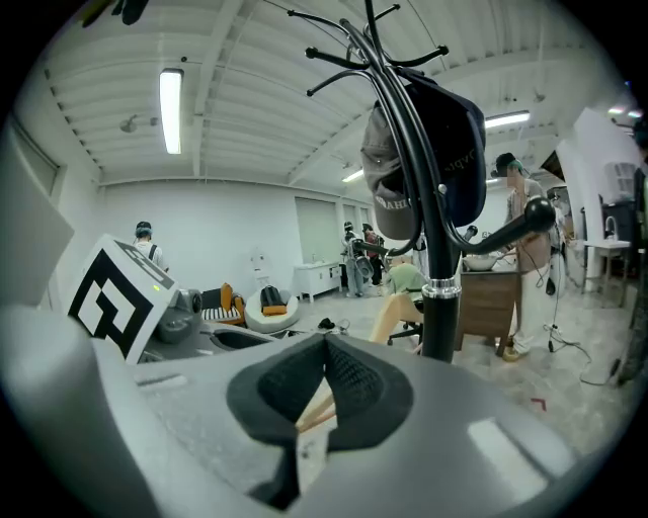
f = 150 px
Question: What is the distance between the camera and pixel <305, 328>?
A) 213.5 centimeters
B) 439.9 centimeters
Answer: A

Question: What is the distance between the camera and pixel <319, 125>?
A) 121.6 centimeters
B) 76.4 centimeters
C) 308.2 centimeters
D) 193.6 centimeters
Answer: D

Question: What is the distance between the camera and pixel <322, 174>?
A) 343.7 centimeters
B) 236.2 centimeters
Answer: A

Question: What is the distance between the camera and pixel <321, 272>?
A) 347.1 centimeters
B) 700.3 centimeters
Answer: A

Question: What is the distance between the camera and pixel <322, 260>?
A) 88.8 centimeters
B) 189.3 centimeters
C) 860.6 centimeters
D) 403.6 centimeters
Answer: D

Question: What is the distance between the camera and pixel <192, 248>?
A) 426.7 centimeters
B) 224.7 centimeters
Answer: B

